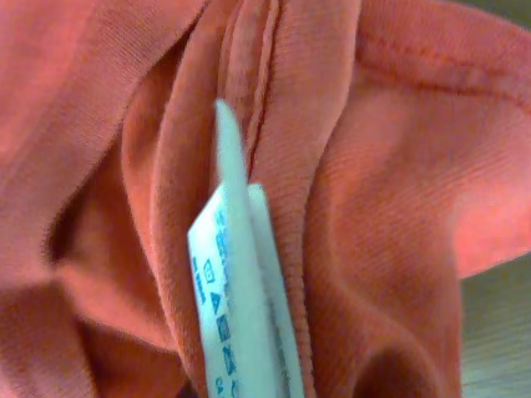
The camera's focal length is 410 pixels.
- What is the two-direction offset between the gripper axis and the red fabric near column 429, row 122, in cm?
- The gripper should go 4.0 cm right and 4.7 cm up.
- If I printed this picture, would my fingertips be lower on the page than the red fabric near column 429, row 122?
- Yes.
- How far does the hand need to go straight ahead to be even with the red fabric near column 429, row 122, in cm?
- Approx. 3.3 cm.
